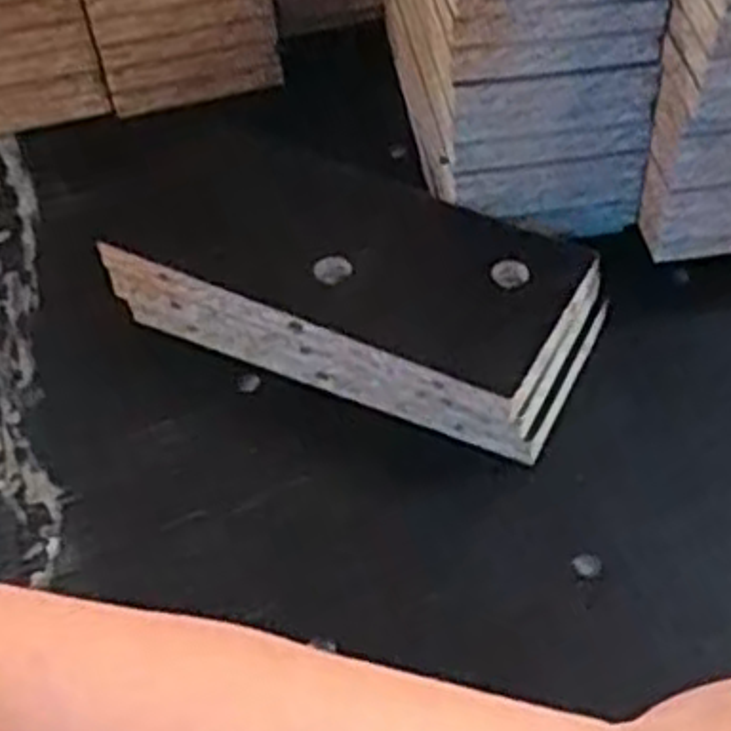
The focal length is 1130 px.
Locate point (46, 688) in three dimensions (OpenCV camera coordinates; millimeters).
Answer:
(-70, 72, 270)

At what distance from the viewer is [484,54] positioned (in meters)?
0.47

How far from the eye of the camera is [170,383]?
50.5 centimetres

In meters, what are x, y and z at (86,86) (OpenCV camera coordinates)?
(-0.145, -0.148, 0.625)

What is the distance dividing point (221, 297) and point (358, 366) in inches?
2.54

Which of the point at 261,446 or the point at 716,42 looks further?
the point at 261,446

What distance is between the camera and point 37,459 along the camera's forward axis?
0.49m

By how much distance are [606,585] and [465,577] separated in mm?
55

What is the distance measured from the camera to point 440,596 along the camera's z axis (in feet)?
1.40

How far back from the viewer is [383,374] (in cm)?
46.9

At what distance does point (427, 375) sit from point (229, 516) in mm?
96

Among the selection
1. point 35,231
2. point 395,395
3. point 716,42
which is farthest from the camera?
point 35,231

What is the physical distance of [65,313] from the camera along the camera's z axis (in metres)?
0.54

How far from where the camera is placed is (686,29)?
447mm

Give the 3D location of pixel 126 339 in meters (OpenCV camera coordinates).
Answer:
(-0.104, -0.012, 0.524)

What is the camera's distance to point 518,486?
1.528 feet

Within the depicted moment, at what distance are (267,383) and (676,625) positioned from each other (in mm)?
204

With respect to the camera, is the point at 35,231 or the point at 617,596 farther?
the point at 35,231

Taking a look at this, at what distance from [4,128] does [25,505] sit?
23.9cm

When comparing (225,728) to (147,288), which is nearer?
(225,728)

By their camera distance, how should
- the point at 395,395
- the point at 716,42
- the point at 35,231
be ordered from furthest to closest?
1. the point at 35,231
2. the point at 395,395
3. the point at 716,42

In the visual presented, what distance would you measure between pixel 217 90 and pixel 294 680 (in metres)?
0.42

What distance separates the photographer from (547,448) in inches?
18.67
